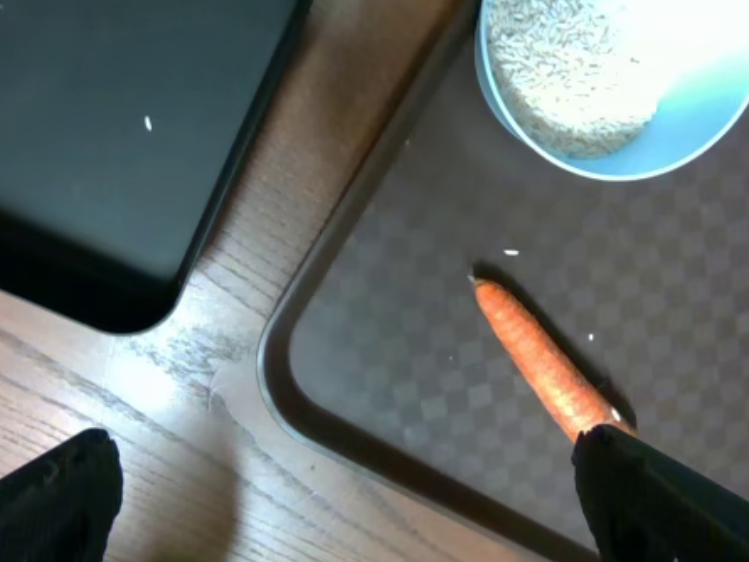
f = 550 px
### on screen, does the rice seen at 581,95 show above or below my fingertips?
In the picture, the rice seen at 581,95 is above the fingertips.

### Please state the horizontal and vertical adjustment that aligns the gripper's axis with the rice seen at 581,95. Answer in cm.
It's 10.6 cm right and 3.3 cm up.

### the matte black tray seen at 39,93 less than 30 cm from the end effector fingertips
Yep

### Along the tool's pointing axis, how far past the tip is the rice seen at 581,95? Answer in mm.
182 mm more.

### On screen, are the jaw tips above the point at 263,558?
Yep.

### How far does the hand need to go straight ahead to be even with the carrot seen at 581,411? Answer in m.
0.136 m more.

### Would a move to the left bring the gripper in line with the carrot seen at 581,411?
Nope

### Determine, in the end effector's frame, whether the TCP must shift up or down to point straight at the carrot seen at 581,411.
Go down.

